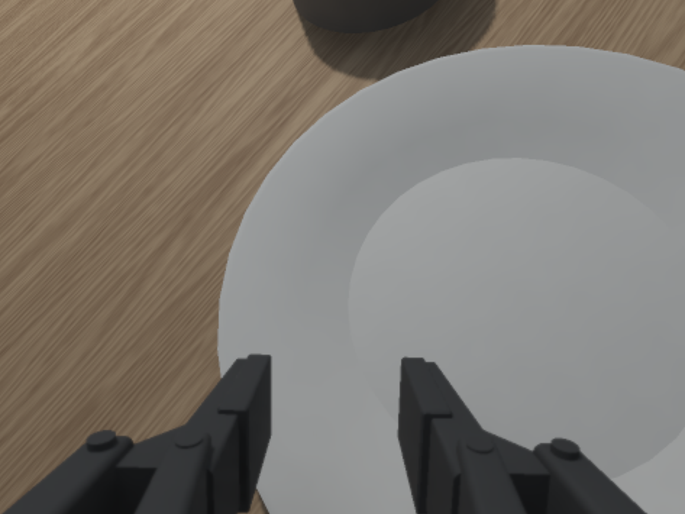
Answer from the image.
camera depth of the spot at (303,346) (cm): 17.9
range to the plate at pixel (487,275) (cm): 18.4
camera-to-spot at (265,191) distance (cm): 20.1
